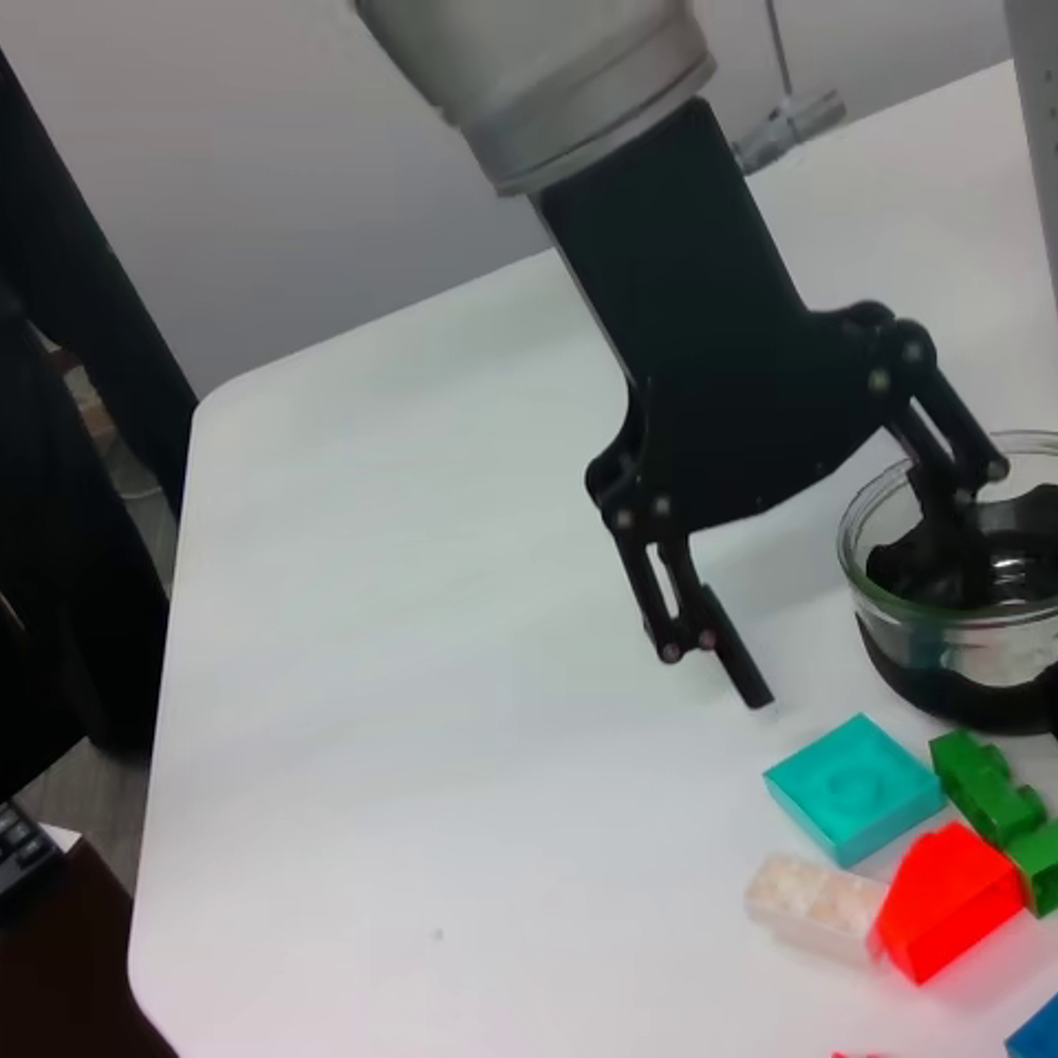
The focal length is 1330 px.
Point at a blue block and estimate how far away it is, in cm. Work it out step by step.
Location: (851, 787)
Opposite edges: (800, 824), (910, 755)
Size in the image = sqrt((910 - 800)^2 + (824 - 755)^2) = 130 px
Real size ≈ 3.3 cm
Distance = focal length * real size / size in the image = 1330 * 3.3 / 130 = 33.8 cm
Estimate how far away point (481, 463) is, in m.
0.544
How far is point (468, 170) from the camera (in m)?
0.746
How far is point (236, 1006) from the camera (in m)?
0.362
